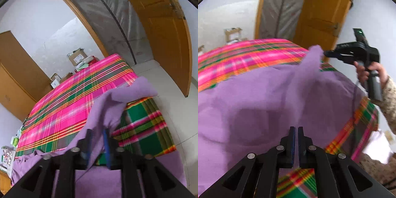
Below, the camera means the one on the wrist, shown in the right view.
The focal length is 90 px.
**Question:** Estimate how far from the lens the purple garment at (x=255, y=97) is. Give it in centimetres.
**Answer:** 16.3 cm

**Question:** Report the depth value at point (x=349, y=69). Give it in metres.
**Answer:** 1.090 m

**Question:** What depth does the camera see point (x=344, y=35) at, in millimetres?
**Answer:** 924 mm

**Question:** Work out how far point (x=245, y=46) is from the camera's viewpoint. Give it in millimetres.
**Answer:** 395 mm

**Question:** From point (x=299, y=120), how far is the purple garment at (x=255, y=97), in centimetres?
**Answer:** 9.1 cm

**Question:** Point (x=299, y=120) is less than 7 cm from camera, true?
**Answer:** no

